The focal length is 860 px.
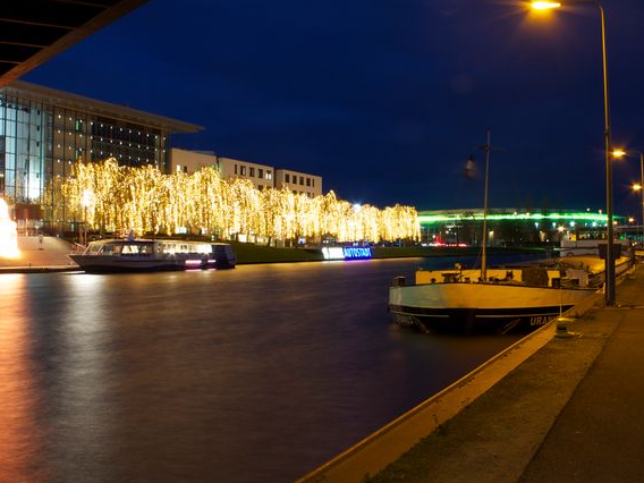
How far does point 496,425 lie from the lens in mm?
9750

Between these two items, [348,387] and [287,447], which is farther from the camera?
[348,387]

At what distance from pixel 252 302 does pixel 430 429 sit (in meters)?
29.9

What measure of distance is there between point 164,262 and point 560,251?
34.2 m

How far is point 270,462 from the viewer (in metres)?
10.9

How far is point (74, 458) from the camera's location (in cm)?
1093

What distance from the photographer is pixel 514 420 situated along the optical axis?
10073mm

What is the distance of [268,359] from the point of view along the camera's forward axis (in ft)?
67.7

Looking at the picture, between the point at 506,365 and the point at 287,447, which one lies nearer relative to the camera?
the point at 287,447

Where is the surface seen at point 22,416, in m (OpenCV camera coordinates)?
(-4.65, 2.71, 13.50)

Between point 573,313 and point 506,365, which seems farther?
point 573,313

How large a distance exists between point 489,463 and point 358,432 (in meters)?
4.87

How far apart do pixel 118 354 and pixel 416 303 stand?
1016 cm

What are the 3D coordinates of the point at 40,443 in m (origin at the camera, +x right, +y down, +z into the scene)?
(-3.78, 2.71, 11.72)

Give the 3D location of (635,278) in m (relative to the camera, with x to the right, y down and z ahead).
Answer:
(17.33, 2.01, 47.87)

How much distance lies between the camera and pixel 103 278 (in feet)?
204

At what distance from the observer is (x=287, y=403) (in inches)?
594

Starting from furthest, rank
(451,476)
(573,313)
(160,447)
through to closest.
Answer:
(573,313)
(160,447)
(451,476)

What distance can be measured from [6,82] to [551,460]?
21088 mm

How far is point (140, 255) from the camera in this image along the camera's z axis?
71.1 meters

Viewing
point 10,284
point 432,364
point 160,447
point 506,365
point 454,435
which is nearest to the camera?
point 454,435

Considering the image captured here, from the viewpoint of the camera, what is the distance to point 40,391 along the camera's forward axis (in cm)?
1583

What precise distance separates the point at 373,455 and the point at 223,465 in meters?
2.94
